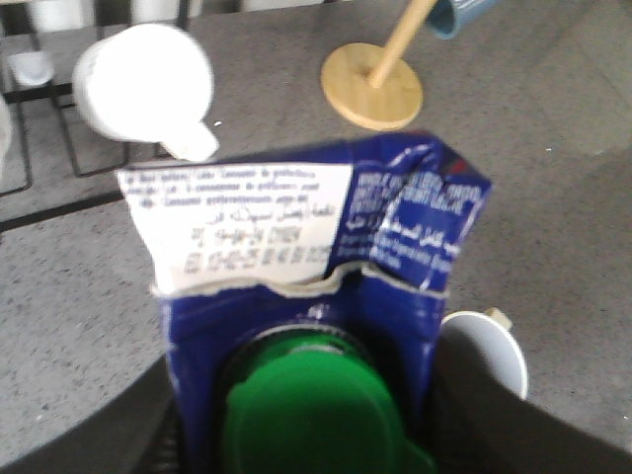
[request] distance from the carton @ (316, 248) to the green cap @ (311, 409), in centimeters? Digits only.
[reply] 2.5
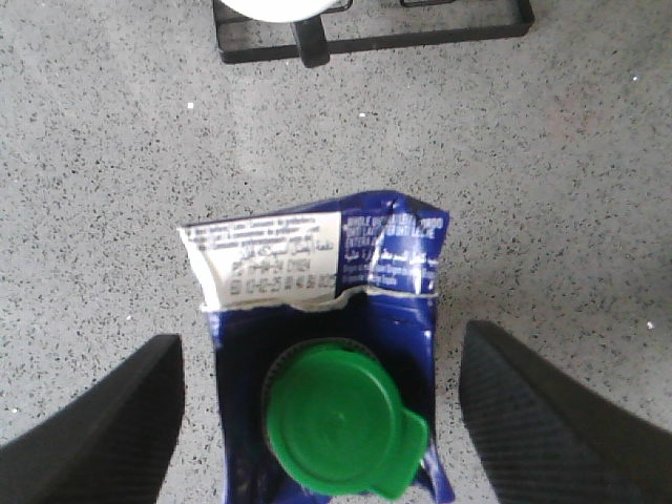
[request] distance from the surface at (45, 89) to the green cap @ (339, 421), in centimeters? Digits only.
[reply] 33.3
